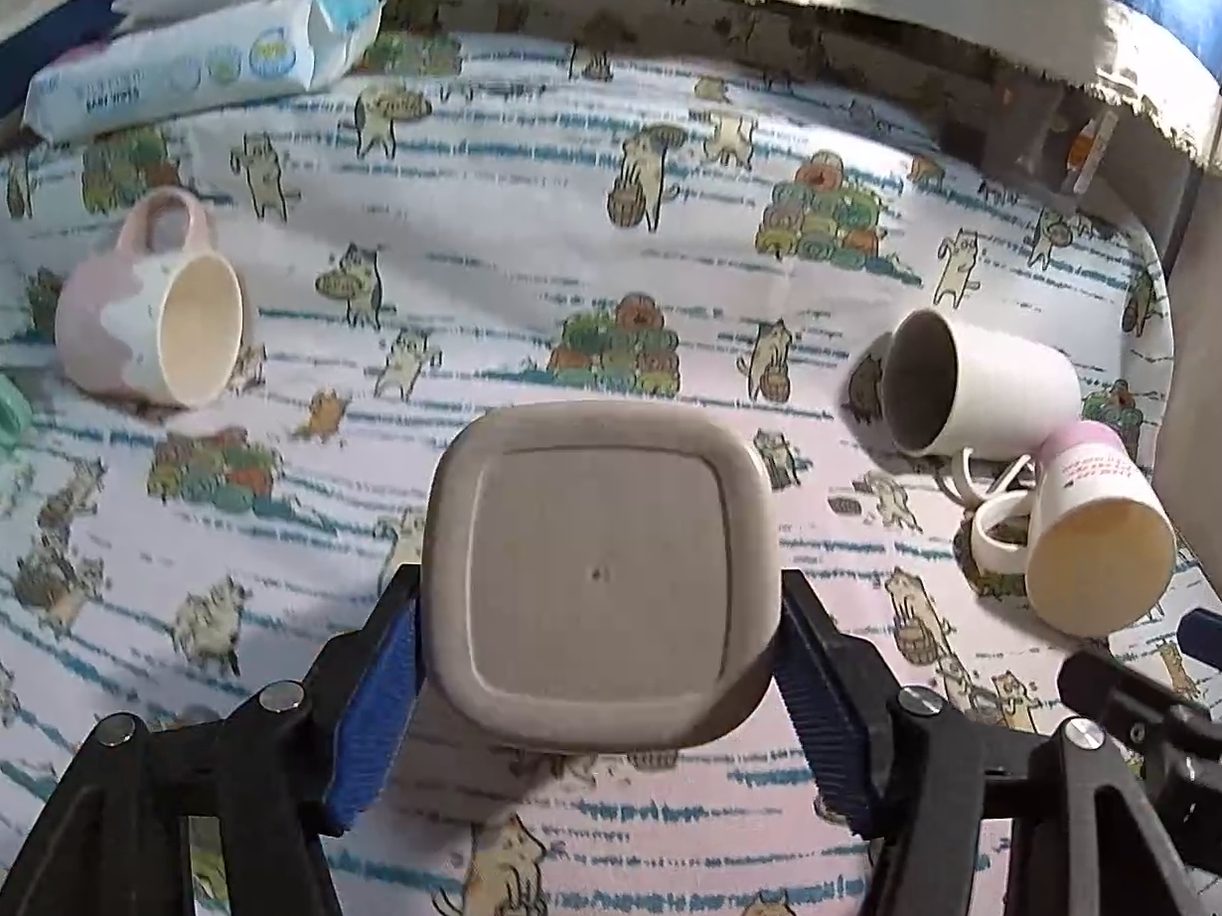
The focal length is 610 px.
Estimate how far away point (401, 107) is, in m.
0.254
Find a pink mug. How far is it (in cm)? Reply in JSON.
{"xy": [146, 311], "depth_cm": 22.7}
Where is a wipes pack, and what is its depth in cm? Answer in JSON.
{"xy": [200, 53], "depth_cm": 21.1}
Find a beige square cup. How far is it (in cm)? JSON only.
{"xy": [598, 580], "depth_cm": 10.0}
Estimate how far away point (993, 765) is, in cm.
5.9
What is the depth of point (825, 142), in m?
0.272
